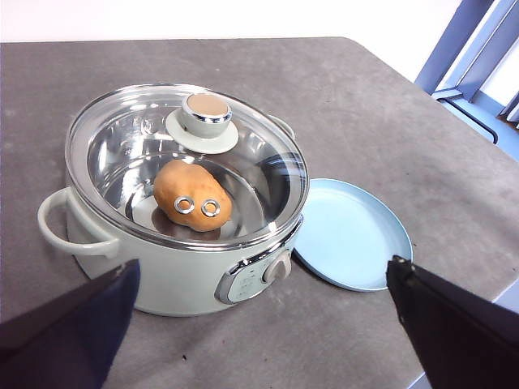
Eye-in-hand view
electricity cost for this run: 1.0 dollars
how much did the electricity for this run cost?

it cost 1.0 dollars.

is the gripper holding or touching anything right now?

no, the gripper looks open and empty.

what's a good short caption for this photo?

electric pot and blue plate on a table

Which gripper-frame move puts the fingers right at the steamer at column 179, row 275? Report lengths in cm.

left by 7, down by 10, forward by 16

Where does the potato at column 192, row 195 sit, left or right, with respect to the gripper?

left

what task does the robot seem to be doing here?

probably opening the pot to move food

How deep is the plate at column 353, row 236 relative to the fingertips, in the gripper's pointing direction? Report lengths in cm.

38

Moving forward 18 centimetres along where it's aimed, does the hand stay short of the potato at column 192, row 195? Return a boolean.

true

